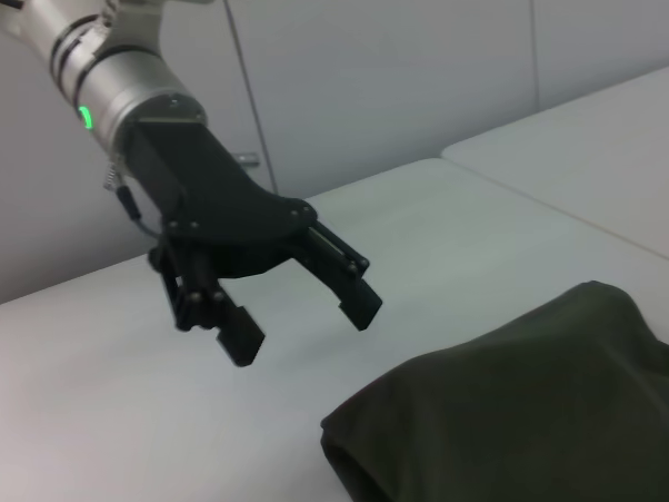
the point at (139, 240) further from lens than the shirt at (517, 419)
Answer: Yes.
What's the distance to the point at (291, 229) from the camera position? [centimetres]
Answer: 35.6 cm.
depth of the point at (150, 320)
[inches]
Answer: 24.7 in.
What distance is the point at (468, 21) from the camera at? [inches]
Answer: 33.7 in.
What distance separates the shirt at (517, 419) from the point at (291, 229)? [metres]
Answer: 0.187 m.
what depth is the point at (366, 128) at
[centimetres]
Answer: 86.2 cm.
